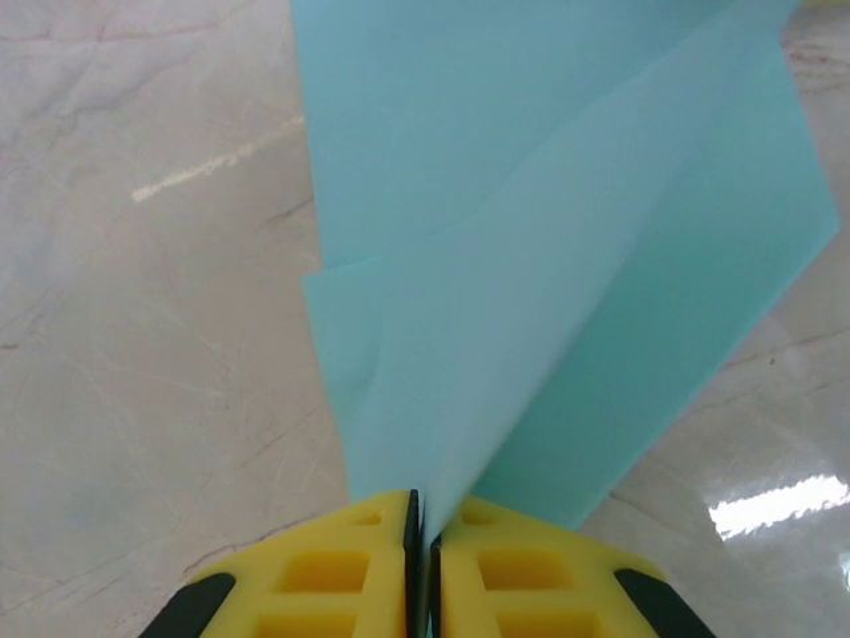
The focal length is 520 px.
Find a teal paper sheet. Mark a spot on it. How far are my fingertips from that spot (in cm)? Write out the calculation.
Where the fingertips would meet: at (421, 518), depth ~ 9.3 cm
Teal paper sheet: at (571, 193), depth ~ 10.5 cm
Forward = object depth - fingertip depth = 10.5 - 9.3 = 1.2 cm
Right of the fingertips ~ 3.0 cm
Down from the fingertips ~ -6.1 cm
Total distance = sqrt(forward**2 + right**2 + down**2) = sqrt(1.2**2 + 3.0**2 + (-6.1)**2) = 6.9 cm
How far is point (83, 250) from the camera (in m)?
0.120
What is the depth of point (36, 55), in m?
0.126
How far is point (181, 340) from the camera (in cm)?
11.5
